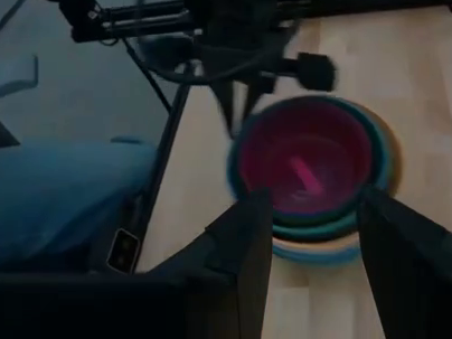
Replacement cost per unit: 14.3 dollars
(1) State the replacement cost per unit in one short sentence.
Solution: The replacement cost is 14.3 dollars per unit.
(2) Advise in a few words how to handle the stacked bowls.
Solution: Grip the rim gently, keep them level.
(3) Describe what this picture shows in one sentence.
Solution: A dim view from a gripper shows a stack of colourful nested bowls with a small pink object in the top one, on a light wooden table, with blurry dark robot-like hardware behind it and something blue off to the left.
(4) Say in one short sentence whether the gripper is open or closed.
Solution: The gripper is open.
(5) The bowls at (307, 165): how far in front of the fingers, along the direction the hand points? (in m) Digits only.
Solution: 0.238
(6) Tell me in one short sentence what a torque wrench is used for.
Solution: A torque wrench is used to tighten bolts or nuts to a set torque.
